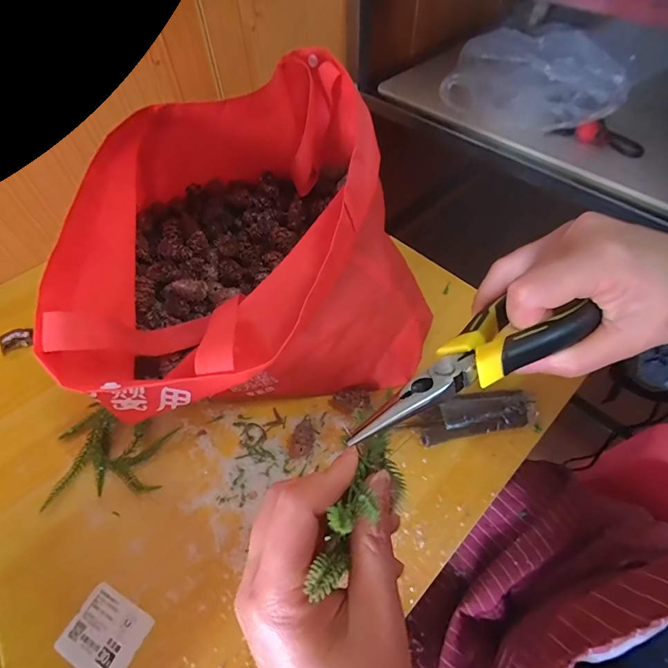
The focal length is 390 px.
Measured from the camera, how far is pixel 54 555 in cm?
33.4

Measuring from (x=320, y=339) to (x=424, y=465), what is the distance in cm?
15.6

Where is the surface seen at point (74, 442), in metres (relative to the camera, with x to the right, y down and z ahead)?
(-0.256, 0.107, 0.388)

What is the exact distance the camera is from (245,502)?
0.350 m

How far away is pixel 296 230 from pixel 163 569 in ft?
1.165

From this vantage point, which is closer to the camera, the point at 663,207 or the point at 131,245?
the point at 131,245

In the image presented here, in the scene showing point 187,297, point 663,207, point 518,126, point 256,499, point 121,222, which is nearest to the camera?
point 121,222

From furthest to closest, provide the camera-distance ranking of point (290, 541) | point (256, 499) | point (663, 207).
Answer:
1. point (663, 207)
2. point (256, 499)
3. point (290, 541)

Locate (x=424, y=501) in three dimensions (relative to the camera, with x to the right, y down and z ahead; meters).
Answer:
(0.081, 0.149, 0.352)

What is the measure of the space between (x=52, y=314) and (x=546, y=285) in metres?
0.266

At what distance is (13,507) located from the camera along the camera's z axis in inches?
14.05

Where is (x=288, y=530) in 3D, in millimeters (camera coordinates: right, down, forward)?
(-17, 74, 149)

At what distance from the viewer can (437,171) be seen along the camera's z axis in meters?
0.702

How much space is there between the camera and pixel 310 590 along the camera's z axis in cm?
13.2

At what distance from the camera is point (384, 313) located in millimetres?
366

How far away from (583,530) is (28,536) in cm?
49.4

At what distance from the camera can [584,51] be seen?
52.0 centimetres

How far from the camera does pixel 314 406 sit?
405 mm

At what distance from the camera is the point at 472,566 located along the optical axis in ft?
1.246

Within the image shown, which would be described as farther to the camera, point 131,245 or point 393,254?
point 393,254

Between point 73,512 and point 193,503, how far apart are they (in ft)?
0.351

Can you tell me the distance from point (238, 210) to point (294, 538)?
0.421 metres

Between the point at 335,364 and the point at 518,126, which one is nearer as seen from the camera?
the point at 335,364
